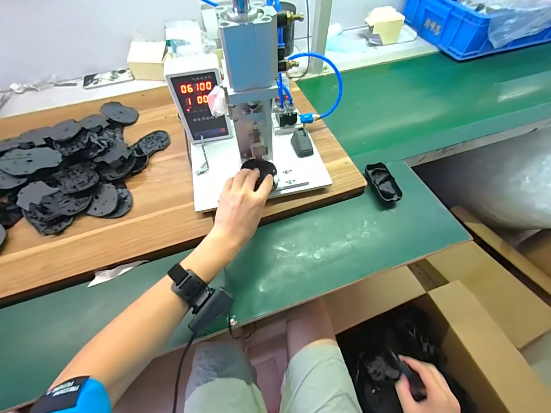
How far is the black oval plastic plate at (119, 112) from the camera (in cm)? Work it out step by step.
Opposite edges: (102, 105), (137, 121)
True span ≈ 11.4 cm
Apparent span = √((137 − 102)² + (121 − 105)²) = 38 px
Focal length ≈ 250 px
Distance = focal length × true span ÷ apparent span = 250 × 11.4 ÷ 38 = 75.0 cm
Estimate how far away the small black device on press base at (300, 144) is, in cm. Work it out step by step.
Opposite edges: (295, 128), (308, 156)
True span ≈ 7.4 cm
Apparent span = √((308 − 295)² + (156 − 128)²) = 31 px
Distance = focal length × true span ÷ apparent span = 250 × 7.4 ÷ 31 = 59.7 cm
